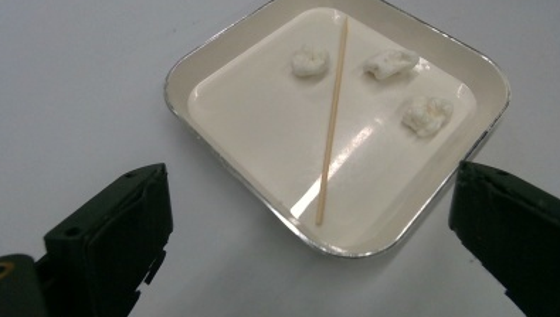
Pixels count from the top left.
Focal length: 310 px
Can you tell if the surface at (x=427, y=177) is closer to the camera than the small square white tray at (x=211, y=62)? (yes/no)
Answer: Yes.
